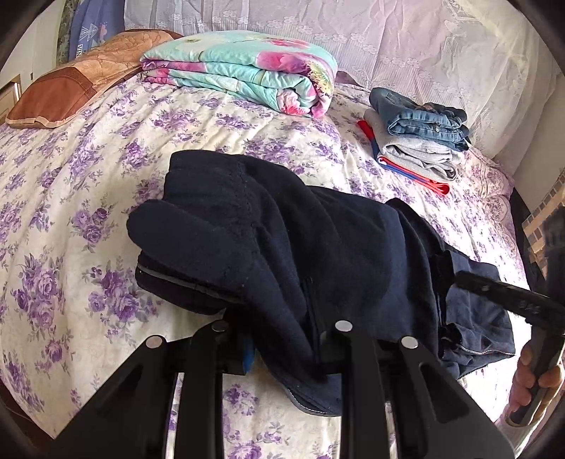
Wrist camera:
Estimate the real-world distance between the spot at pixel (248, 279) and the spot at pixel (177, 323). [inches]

~3.2 in

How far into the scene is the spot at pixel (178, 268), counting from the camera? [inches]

~3.6 in

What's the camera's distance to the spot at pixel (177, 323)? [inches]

~5.1 in

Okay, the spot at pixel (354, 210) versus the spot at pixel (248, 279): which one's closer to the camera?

the spot at pixel (248, 279)

